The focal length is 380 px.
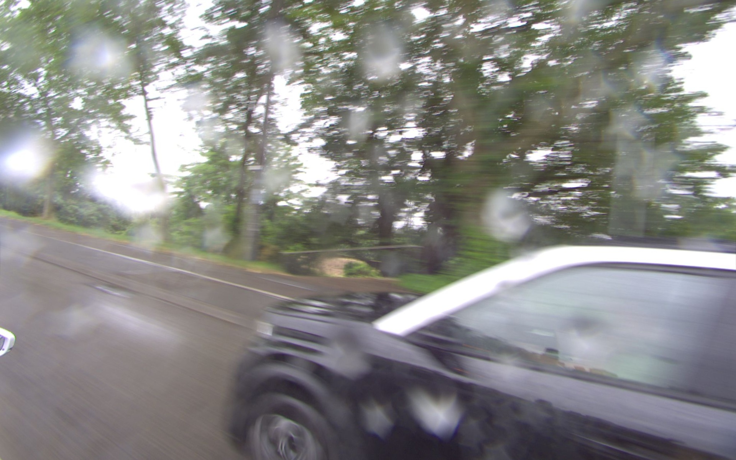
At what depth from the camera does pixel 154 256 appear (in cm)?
1210

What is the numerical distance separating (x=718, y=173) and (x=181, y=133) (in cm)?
1657

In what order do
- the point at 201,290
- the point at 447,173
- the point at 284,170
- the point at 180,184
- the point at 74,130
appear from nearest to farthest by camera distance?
the point at 201,290, the point at 447,173, the point at 74,130, the point at 284,170, the point at 180,184

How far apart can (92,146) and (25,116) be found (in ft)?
14.9

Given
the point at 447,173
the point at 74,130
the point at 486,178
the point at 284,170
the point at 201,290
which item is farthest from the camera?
the point at 284,170

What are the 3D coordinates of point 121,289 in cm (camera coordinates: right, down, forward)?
(-498, 95, 760)

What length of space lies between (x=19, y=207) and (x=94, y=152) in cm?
2737

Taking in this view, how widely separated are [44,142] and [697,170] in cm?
2802

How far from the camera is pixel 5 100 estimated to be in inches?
679

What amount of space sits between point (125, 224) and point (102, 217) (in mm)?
15283

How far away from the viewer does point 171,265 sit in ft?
34.0

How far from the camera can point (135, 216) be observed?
2188 inches

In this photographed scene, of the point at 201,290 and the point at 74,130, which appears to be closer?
the point at 201,290

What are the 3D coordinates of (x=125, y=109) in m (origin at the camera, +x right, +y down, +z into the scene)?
(-12.67, -6.50, 19.61)

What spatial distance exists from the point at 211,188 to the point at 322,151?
26.5 meters

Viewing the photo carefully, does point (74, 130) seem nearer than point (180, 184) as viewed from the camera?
Yes

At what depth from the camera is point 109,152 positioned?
21.8 m

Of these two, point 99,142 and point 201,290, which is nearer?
point 201,290

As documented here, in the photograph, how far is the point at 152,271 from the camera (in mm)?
9258

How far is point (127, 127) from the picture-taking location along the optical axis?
22.2 m

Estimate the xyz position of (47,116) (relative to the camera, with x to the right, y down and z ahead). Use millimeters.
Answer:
(-15930, -5910, 18719)

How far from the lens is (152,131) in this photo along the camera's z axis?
14069 mm

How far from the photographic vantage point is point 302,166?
3565 centimetres
